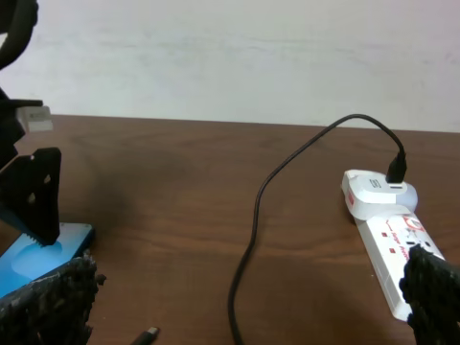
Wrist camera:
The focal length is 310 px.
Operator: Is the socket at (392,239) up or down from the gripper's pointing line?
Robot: down
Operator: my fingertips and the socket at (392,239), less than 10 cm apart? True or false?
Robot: false
